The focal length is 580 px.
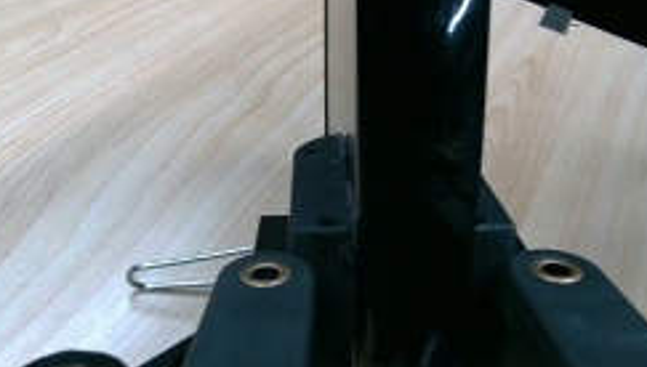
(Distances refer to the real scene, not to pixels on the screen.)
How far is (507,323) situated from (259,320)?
1.33 inches

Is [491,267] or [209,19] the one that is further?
[209,19]

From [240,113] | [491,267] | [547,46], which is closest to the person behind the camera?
[491,267]

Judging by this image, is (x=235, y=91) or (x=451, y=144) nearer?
(x=451, y=144)

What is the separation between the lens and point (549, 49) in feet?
1.37

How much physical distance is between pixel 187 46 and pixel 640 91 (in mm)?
304

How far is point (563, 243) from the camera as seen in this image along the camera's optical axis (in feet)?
0.88

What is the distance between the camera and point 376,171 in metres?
0.07

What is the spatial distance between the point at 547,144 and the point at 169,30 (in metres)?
0.23

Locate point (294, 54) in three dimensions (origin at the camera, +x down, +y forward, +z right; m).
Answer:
(-0.078, 0.352, -0.017)

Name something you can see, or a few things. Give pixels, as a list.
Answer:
- thin wire clip (177, 272)

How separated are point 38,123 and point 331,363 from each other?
0.23 metres

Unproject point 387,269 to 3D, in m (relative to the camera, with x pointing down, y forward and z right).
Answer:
(0.011, 0.072, 0.008)

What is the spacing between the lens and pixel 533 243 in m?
0.27

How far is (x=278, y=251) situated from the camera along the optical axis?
0.10 m

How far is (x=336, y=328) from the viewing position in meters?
0.09

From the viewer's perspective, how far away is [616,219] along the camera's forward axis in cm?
28.9

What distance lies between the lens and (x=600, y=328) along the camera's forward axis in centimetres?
6.5
